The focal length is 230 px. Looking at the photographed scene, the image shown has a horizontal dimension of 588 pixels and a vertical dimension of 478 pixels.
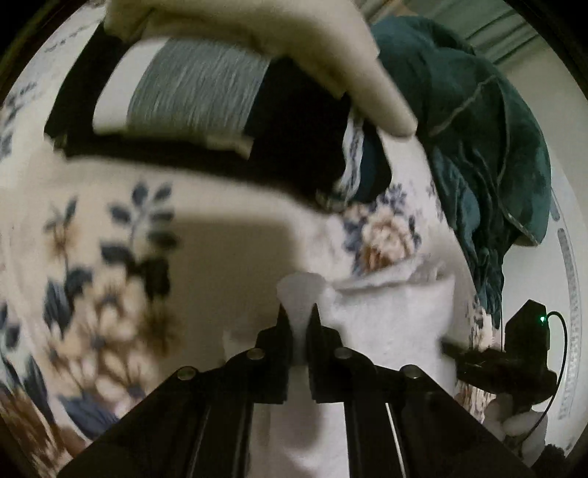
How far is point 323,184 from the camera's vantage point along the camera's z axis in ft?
0.570

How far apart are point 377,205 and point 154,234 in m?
0.256

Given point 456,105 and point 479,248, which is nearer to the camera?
point 456,105

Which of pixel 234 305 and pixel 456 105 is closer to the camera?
pixel 234 305

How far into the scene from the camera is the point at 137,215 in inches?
5.64

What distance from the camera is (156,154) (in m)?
0.162

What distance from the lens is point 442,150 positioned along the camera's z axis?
1.179 ft

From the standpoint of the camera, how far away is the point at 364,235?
25.4 cm

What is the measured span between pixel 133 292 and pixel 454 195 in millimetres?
498

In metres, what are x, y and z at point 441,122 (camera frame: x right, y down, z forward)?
(0.294, -0.256, 0.331)

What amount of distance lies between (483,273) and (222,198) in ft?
1.783

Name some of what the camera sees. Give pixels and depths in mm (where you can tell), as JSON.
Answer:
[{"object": "white garment", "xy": [389, 316]}, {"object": "floral bedcover", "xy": [110, 257], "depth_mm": 124}]

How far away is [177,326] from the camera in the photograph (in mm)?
138

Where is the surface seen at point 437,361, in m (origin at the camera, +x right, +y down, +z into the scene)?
(0.190, 0.150, 0.232)

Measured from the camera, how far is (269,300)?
7.07 inches

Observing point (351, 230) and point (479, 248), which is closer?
point (351, 230)

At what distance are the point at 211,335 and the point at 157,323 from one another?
4.2cm

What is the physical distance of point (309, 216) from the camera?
8.84 inches
